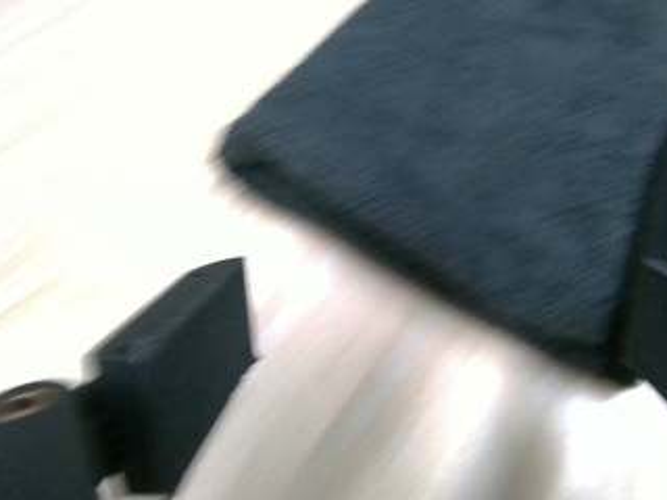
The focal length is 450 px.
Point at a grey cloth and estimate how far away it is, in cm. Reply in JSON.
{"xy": [470, 134], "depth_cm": 16.4}
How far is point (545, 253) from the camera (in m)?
0.14
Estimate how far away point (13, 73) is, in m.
0.20
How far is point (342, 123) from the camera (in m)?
0.17
